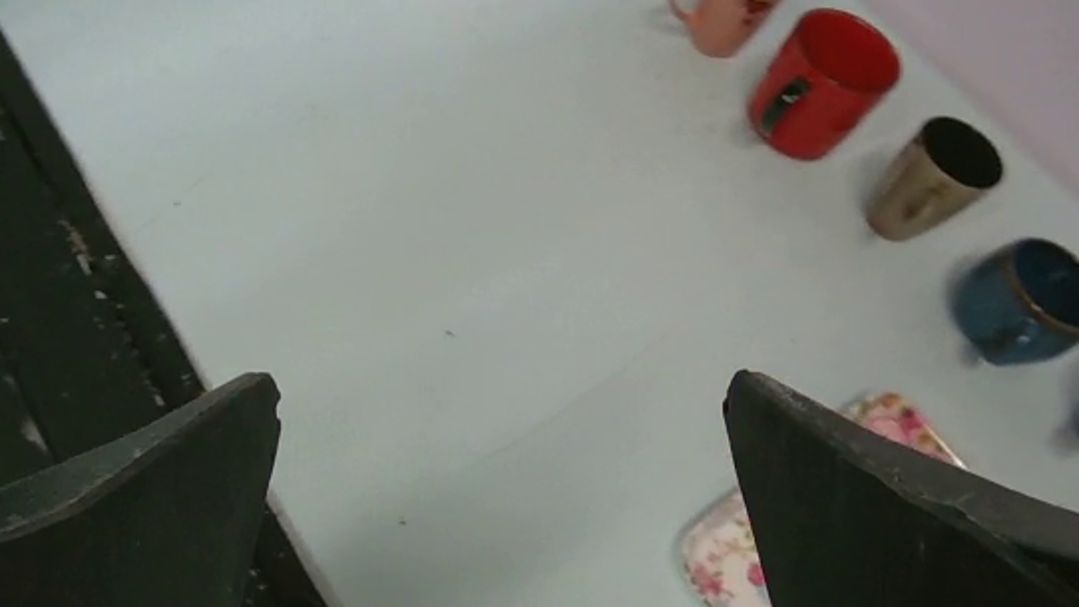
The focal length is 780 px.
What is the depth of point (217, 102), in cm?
54.5
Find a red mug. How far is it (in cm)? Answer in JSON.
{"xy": [803, 108], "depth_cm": 58.3}
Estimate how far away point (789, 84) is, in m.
0.58
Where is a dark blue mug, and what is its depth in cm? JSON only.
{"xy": [1032, 299], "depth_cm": 52.7}
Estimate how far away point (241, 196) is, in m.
0.51
